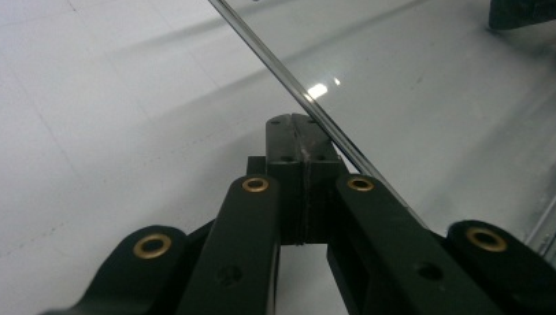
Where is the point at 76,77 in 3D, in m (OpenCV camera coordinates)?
(-0.078, -0.031, 0.113)

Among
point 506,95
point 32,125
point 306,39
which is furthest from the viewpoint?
point 506,95

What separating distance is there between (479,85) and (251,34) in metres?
0.140

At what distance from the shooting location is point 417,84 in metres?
0.165

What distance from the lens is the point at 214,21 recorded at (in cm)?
14.6

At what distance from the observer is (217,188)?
107mm

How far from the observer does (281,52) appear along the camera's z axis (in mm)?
148

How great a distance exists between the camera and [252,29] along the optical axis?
0.150 metres

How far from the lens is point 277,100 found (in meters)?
0.133

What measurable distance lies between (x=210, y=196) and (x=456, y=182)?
0.112 meters

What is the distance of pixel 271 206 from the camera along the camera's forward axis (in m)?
0.066

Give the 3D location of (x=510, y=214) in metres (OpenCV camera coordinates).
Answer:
(0.108, 0.027, 0.138)

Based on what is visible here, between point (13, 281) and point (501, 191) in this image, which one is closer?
point (13, 281)

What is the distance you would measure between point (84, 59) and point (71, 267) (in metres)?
0.080

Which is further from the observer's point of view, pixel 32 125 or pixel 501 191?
pixel 501 191

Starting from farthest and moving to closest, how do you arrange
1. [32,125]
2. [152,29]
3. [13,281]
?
1. [152,29]
2. [32,125]
3. [13,281]

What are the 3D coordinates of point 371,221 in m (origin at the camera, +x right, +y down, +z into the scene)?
(0.019, 0.013, 0.061)

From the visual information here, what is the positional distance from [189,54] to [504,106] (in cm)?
18.0

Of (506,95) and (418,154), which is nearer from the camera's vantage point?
(418,154)

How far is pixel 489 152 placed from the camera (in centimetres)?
15.4

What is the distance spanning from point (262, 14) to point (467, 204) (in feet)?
0.451

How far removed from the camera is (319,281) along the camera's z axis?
101 mm

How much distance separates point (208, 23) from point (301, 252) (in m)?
0.114
